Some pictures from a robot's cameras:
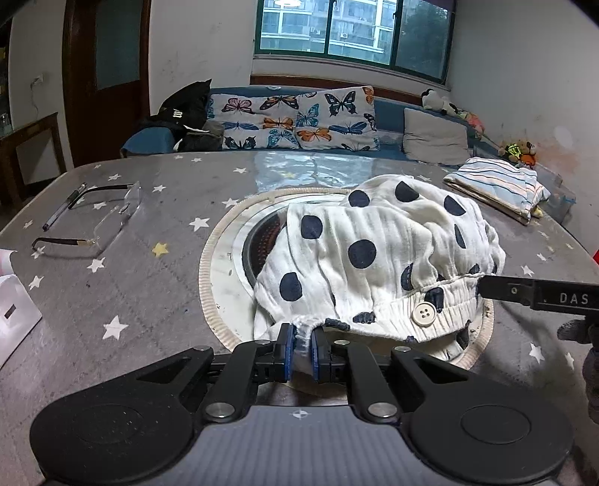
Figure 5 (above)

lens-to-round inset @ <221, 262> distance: 26.6 centimeters
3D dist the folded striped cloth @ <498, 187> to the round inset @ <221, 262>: 53.1 centimeters
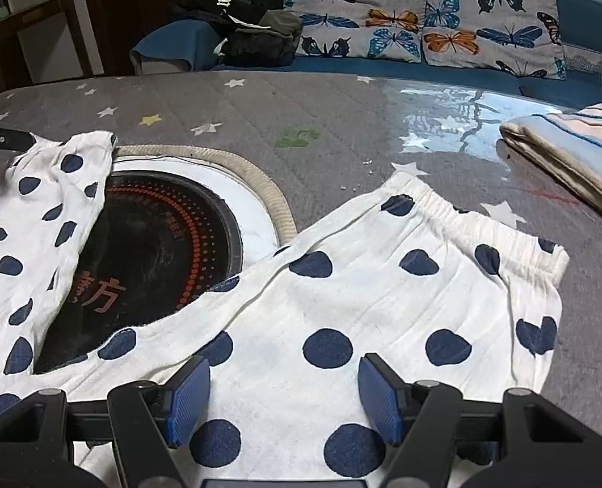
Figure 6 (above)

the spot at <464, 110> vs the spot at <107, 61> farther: the spot at <107, 61>
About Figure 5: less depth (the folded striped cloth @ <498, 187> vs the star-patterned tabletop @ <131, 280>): the star-patterned tabletop
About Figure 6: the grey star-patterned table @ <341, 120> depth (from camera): 34.6 centimeters
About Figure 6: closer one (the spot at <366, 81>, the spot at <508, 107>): the spot at <508, 107>
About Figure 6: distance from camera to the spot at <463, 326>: 18.2 centimeters
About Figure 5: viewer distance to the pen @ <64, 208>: 33.6 centimeters
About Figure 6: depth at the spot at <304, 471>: 13.6 centimeters
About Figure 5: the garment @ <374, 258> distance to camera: 19.3 centimeters
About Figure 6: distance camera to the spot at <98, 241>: 25.3 centimeters
